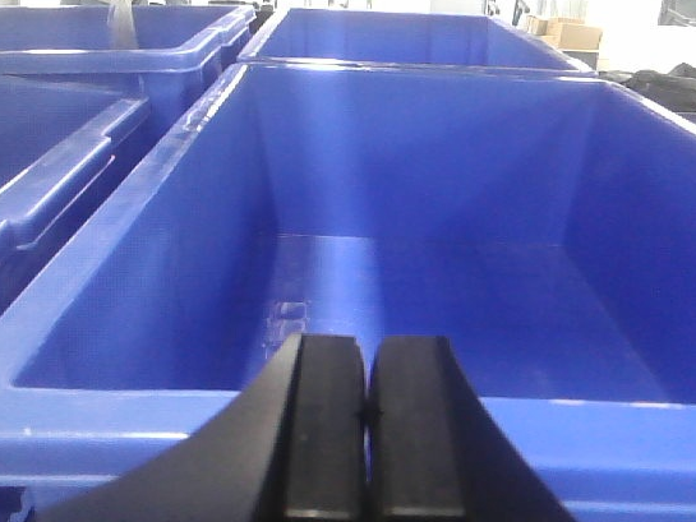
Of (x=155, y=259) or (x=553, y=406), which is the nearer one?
(x=553, y=406)

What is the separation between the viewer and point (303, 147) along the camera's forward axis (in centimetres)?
59.1

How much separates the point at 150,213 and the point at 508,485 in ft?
0.772

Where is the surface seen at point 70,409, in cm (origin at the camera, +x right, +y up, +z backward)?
(-6.9, -3.7, -16.1)

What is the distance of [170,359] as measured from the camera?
0.322 meters

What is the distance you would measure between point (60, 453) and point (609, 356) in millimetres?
412

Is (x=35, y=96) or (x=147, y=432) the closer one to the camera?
(x=147, y=432)

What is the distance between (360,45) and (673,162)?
642 mm

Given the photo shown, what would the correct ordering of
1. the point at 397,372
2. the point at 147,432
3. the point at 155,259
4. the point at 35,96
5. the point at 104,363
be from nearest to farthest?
the point at 397,372 → the point at 147,432 → the point at 104,363 → the point at 155,259 → the point at 35,96

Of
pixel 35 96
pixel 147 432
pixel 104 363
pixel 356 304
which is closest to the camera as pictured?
pixel 147 432

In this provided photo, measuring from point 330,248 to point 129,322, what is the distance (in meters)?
0.357

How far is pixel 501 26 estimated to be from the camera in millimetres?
909

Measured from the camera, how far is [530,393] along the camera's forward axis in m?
0.433

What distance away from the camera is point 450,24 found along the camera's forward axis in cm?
97.6

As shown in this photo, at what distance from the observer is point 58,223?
0.971 ft

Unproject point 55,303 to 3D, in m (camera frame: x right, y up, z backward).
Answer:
(-0.093, -0.013, -0.202)

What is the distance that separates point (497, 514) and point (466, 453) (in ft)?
0.039

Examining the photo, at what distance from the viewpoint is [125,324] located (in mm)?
256

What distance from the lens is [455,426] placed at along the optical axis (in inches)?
3.42

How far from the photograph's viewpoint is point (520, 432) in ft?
0.538

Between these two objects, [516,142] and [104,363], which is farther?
[516,142]

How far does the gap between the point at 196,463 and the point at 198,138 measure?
31.6 cm

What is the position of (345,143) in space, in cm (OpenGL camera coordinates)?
(-0.2, 11.1, -59.0)
